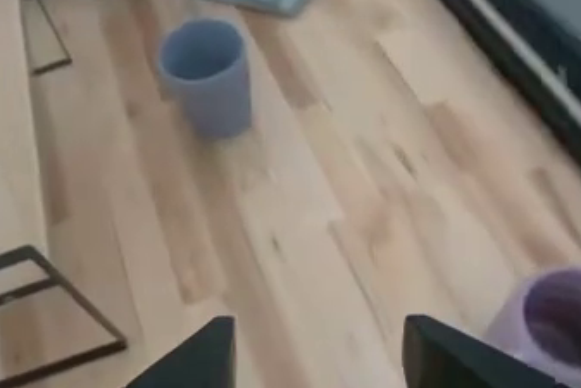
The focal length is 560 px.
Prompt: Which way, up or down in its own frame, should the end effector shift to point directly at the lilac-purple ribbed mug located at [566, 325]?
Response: Down

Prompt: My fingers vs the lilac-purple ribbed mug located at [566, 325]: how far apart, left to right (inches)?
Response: Right 8.2 inches

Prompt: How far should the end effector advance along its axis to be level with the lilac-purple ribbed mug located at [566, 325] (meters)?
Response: 0.267 meters

